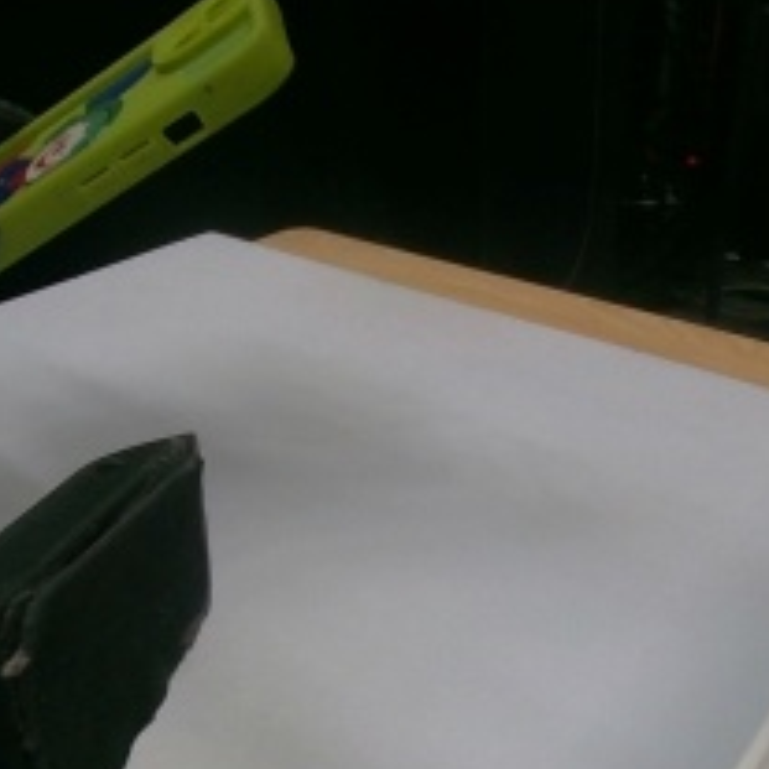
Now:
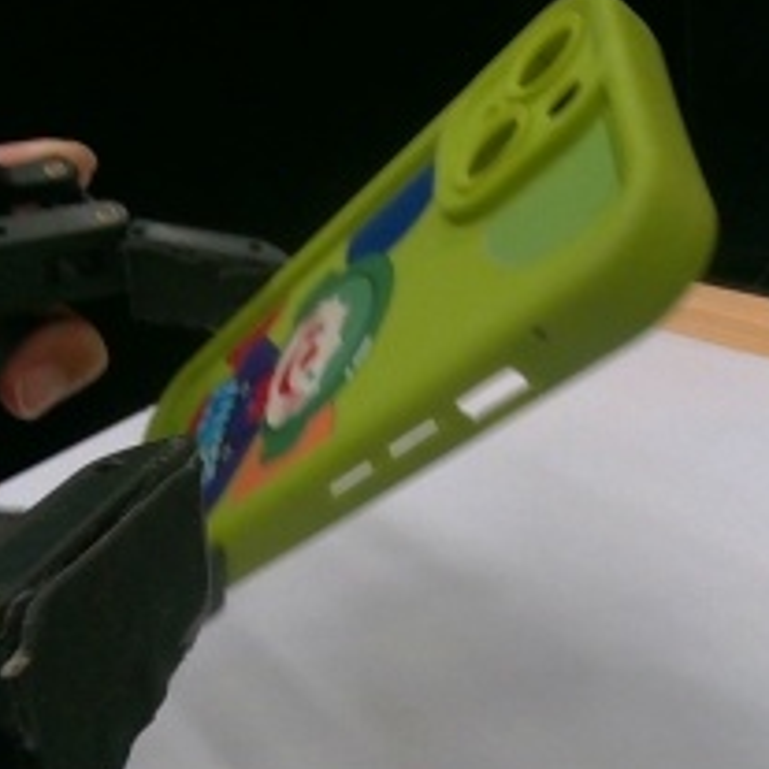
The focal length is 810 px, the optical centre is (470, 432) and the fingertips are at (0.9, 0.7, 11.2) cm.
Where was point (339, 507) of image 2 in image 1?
[88, 196]
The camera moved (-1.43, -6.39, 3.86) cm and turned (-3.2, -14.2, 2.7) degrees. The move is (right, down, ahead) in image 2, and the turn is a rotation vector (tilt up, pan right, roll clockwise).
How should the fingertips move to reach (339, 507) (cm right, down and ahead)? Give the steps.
Same point in image 1: (88, 196)
Lens distortion: small
Without the rotation = (88, 196) rotated by (3.2, 14.2, -2.7) degrees = (297, 180)
Disparity in y = 180 − 507 = -327 px
Pixels from centre = 180 − 432 = -252 px
Depth = (focal length × move down − pixels from centre × move ahead) / disparity = (810 × (-6.39) − (-252) × 3.86) / (-327) = (-5175.9 − (-972.72)) / (-327) = -4203.18 / (-327) = 12.9 cm
Right of the camera = (x − centre x) × depth / focal length = (339 − 470) × 12.9 / 810 = -2.1 cm
Down from the camera = (y − centre y) × depth / focal length = (507 − 432) × 12.9 / 810 = 1.2 cm
Offset = (right, down, depth) − fingertips = (-2.1, 1.2, 12.9) − (0.9, 0.7, 11.2) = (-3.0, 0.5, 1.7) cm
Would the fingertips close on that exact spot? maybe
